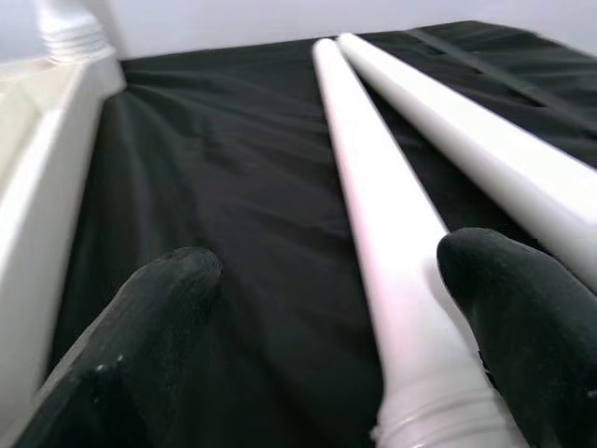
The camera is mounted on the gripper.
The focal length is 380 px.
### the pale legs at (392, 243) further than 30 cm from cam
Nope

### The point at (462, 363) — depth? No need to be exact.
About 8 cm

### Please tell me the depth of the point at (260, 184) as seen from the camera. No need to be exact.
About 21 cm

